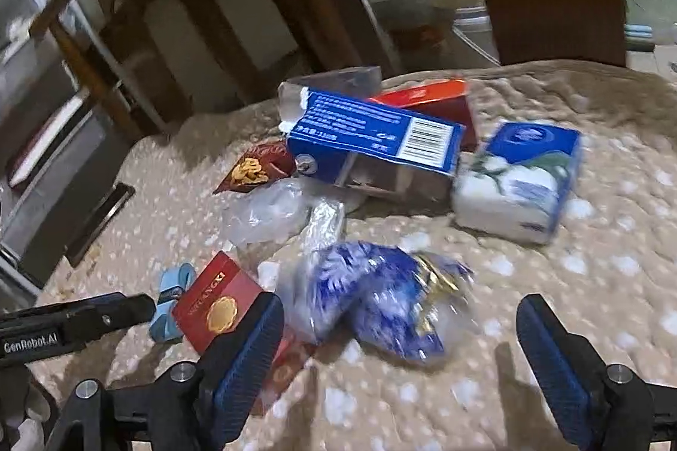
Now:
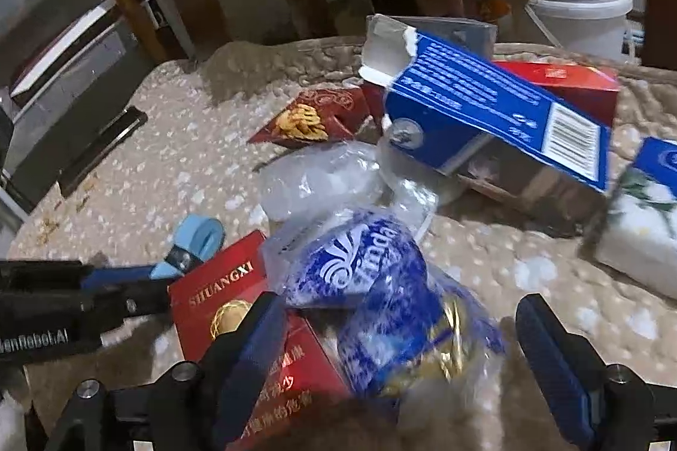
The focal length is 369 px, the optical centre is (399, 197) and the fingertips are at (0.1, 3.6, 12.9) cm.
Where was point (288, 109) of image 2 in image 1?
[239, 164]
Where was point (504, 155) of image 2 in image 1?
[371, 164]
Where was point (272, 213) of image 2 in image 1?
[235, 242]
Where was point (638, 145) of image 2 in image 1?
[497, 131]
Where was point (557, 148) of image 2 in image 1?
[411, 150]
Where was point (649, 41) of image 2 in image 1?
[502, 45]
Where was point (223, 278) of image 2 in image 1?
[207, 289]
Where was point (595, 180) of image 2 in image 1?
[441, 166]
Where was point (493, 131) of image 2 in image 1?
[358, 149]
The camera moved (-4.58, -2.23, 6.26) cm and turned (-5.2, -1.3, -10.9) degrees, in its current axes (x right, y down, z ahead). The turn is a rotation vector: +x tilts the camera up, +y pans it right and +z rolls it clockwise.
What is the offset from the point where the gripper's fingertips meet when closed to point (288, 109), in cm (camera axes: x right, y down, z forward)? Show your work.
In image 1: (239, 164)
Lens distortion: too large to triangulate
Depth by eye: about 21.3 cm
Right of the camera: about -6.7 cm
Down from the camera: about -5.4 cm
Offset = (right, down, depth) - fingertips = (-6.7, -5.4, 21.3) - (0.1, 3.6, 12.9) = (-6.8, -9.0, 8.4) cm
Between the fingers? no
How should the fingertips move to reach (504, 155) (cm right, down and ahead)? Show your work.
In image 1: (371, 164)
Lens distortion: small
Corrected for the turn = (371, 164) rotated by (5.2, 1.3, 10.9) degrees = (389, 126)
Disparity in x = 389 - 504 = -115 px
Pixels from centre = 389 - 399 = -10 px
Depth = (focal length * move right - pixels from centre * move ahead) / disparity = (369 * (-4.58) - (-10) * 6.26) / (-115) = (-1690.02 - (-62.6)) / (-115) = -1627.42 / (-115) = 14.2 cm
Right of the camera: about 4.2 cm
Down from the camera: about -1.7 cm
Offset = (right, down, depth) - fingertips = (4.2, -1.7, 14.2) - (0.1, 3.6, 12.9) = (4.1, -5.3, 1.3) cm
Between the fingers? no
